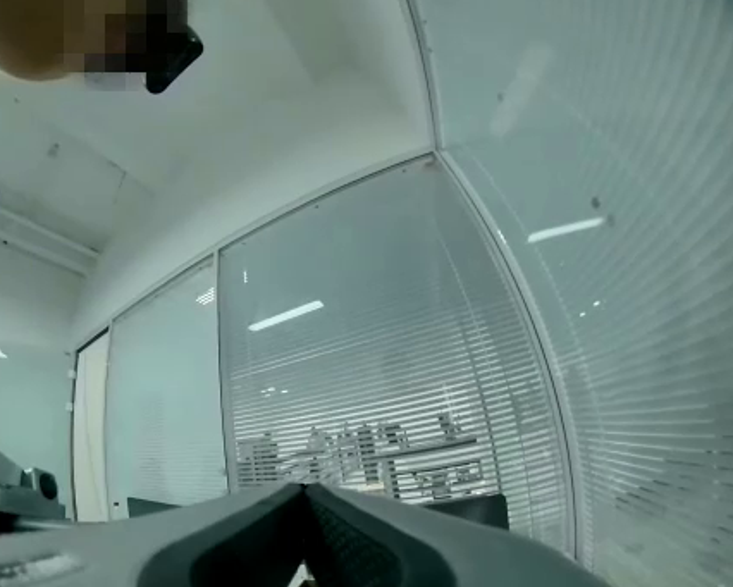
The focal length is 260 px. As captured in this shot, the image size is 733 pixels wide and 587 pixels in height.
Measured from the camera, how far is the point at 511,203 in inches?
30.01

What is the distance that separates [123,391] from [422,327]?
1.662 m

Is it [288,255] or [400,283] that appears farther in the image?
[288,255]

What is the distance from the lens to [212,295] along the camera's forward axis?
3.715 feet

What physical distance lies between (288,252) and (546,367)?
106.6cm

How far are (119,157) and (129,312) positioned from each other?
123.5 cm

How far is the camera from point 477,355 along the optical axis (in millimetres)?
805

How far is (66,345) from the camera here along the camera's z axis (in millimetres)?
1282

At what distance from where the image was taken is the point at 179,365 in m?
0.999

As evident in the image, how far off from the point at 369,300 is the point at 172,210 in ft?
5.285

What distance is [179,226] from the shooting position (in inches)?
56.16

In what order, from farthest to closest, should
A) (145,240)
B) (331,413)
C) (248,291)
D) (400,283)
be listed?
(145,240) → (248,291) → (400,283) → (331,413)

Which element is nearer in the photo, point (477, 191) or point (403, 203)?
point (477, 191)

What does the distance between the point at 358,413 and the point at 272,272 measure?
706 mm

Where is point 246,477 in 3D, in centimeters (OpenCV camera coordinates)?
(-43.0, 68.8, 73.6)

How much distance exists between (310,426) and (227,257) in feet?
3.083

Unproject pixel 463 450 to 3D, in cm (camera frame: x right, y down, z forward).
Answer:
(31.5, 45.3, 68.9)

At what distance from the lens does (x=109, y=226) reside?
1647 millimetres

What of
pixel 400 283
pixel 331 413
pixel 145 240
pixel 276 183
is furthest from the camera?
pixel 145 240

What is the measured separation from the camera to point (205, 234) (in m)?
1.308

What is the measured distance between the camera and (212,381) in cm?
92.9

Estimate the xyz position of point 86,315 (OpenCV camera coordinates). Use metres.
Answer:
(-2.321, 0.055, 1.405)

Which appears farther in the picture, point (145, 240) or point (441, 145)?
point (145, 240)
